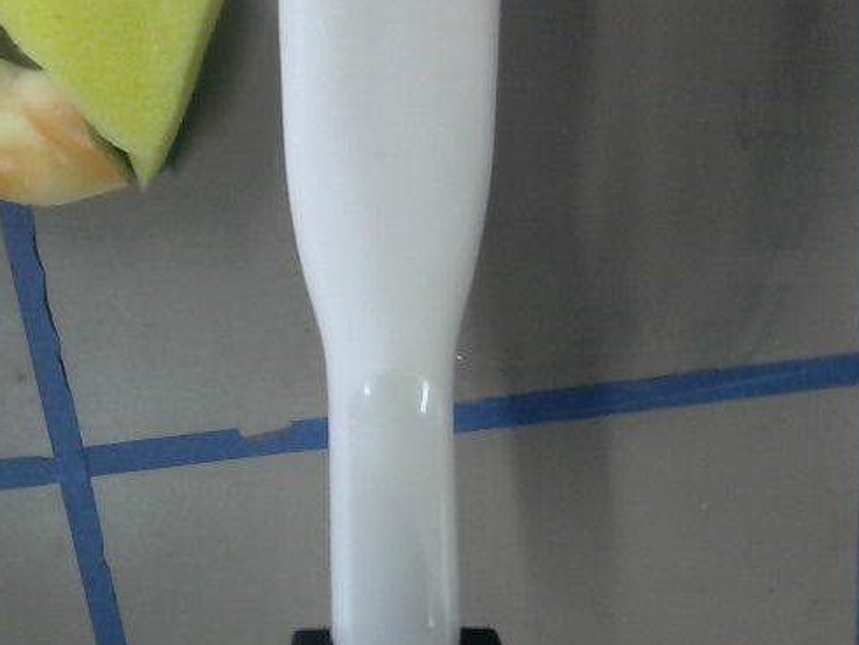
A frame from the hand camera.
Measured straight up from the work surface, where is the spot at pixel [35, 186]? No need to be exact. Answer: 0.02 m
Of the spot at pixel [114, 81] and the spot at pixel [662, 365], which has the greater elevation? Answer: The spot at pixel [114, 81]
